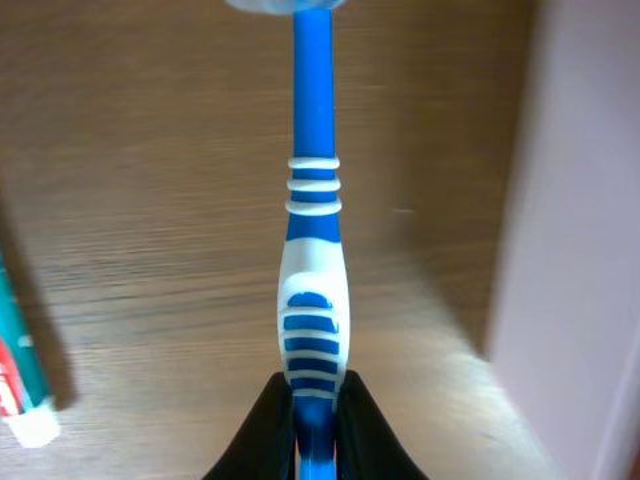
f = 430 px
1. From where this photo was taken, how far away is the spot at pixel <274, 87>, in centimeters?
Roughly 18.2 cm.
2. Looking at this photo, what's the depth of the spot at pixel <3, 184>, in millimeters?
Roughly 188 mm.
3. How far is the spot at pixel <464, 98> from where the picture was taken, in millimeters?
Roughly 189 mm.
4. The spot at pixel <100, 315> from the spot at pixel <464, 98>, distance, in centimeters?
Roughly 20.1 cm.
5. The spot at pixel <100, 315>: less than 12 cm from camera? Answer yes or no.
No.
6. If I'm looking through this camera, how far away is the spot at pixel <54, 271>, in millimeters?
Roughly 205 mm.
